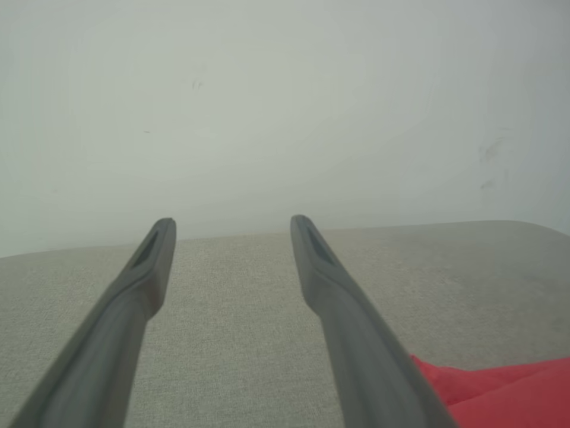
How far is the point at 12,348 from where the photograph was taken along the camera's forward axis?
0.257 meters

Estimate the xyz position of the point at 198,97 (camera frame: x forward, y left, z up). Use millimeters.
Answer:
(577, 179, 243)

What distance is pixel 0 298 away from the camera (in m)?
0.324

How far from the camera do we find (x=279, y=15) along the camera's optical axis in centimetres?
56.2

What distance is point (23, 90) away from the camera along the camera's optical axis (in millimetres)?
488

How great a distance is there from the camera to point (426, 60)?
26.68 inches

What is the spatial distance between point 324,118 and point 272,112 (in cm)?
12.1

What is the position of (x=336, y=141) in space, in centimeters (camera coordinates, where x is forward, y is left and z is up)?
(69.5, -11.8, 16.9)

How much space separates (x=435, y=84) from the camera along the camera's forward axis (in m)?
0.705

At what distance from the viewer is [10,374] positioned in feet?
0.759

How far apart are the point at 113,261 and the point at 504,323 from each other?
51.5cm

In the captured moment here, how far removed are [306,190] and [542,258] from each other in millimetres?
437

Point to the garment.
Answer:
(521, 386)

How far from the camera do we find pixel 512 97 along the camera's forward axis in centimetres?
77.5

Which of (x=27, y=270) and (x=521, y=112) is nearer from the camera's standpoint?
(x=27, y=270)

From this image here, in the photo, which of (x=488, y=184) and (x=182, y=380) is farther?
(x=488, y=184)

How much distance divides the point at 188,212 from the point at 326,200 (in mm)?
339

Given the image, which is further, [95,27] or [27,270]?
[95,27]
